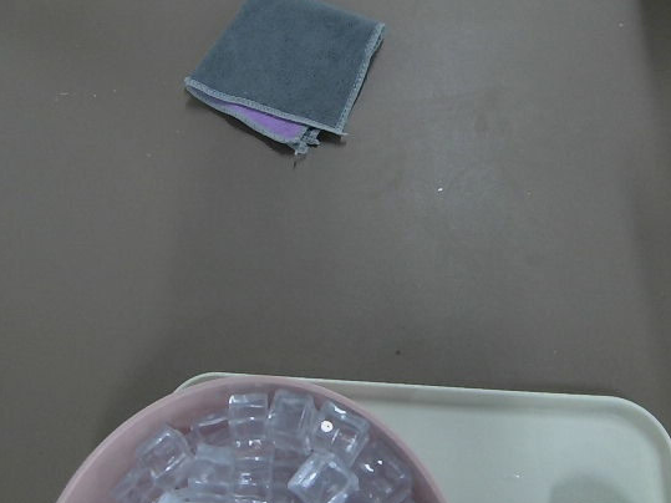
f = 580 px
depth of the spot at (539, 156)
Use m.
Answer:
0.427 meters.
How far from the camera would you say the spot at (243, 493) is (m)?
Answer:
I'd say 0.283 meters.
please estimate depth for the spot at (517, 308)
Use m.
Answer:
Approximately 0.388 meters.
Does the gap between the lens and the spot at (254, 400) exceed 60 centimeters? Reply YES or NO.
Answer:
NO
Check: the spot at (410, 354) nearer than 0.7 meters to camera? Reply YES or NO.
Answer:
YES
